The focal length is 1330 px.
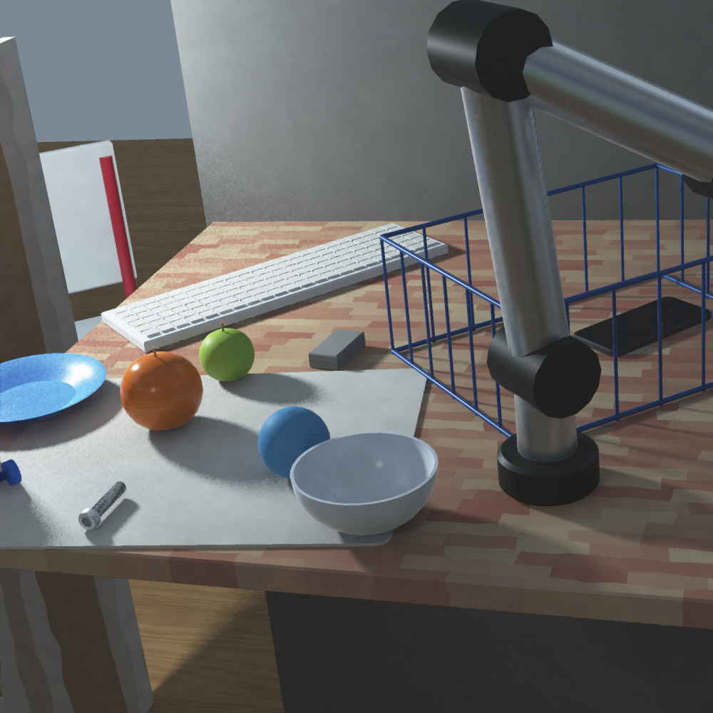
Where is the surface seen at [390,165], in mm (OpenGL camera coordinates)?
(47, 265, -1846)

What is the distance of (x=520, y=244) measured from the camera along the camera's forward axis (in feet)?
3.453

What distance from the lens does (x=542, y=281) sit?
3.509 feet

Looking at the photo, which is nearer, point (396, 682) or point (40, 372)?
point (40, 372)

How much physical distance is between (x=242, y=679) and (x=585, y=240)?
4.266 ft

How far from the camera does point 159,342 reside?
1544mm

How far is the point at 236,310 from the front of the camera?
1595 millimetres

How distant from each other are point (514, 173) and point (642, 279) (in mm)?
253

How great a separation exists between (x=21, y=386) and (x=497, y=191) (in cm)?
67.2

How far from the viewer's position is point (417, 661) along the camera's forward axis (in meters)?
2.206

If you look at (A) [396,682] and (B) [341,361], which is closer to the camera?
(B) [341,361]

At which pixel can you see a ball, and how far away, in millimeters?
(289, 437), 1187 millimeters

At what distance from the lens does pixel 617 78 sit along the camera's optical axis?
986 millimetres

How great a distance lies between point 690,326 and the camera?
4.735 ft

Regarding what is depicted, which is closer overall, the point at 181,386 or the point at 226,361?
the point at 181,386

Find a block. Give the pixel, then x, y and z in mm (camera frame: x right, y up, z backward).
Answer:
(336,349), at (-21, 7, -1448)

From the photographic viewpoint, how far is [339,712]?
7.561 feet

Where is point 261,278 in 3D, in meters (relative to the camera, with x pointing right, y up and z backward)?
(-0.120, 0.099, -1.677)
